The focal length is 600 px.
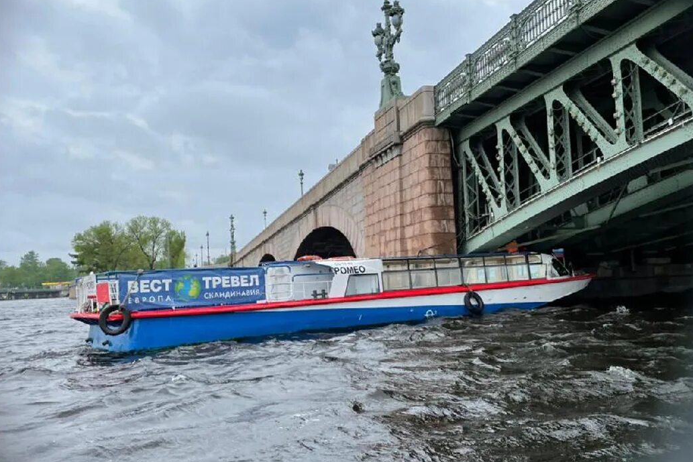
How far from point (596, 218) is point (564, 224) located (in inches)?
39.8

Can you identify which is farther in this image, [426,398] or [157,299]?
[157,299]

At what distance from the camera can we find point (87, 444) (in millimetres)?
6340

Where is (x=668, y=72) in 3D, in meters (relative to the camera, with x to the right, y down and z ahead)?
(6.16, -3.04, 11.39)

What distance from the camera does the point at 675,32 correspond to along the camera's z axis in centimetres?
1193

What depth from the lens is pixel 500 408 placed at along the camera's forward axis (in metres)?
6.62

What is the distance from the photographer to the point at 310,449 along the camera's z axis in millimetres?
5636

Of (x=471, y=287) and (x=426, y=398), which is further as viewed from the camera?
(x=471, y=287)

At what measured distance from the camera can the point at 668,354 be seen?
375 inches

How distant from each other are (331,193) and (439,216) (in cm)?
1153

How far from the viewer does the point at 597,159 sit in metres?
13.7

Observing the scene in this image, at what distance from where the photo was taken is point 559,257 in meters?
20.6

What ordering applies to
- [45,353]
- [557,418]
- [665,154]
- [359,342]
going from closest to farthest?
[557,418] < [665,154] < [359,342] < [45,353]

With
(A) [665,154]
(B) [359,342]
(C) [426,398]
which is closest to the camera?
(C) [426,398]

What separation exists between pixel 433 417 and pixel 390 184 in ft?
52.3

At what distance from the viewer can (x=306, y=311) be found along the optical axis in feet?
54.9

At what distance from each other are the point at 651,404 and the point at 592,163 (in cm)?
857

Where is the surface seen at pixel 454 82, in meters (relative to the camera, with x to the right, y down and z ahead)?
(3.31, -4.53, 18.31)

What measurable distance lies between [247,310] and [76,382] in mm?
5506

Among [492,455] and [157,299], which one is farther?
[157,299]

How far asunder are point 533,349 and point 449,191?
9.45 meters

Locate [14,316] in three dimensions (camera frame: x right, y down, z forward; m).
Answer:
(-24.55, 6.36, 44.51)

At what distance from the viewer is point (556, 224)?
61.4 ft
